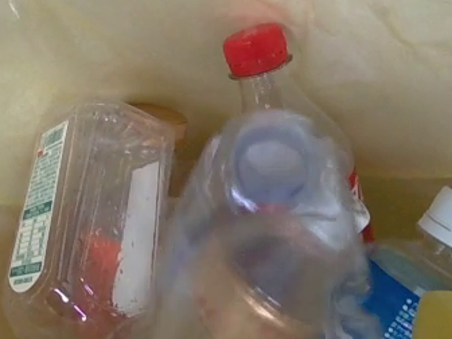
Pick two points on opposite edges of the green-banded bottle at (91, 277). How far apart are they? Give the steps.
True size ~ 6.2 cm
Edges: (9, 263), (148, 288)
Size in pixels = sqrt((148 - 9)**2 + (288 - 263)**2) = 141 px
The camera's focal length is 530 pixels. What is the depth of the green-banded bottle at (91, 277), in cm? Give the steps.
Distance = focal length * true size / size in pixels = 530 * 6.2 / 141 = 23.3 cm
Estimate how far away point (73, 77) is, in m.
0.261
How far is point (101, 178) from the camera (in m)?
0.251
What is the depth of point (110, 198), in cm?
24.9
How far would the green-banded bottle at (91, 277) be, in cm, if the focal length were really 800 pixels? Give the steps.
Distance = focal length * true size / size in pixels = 800 * 6.2 / 141 = 35.2 cm
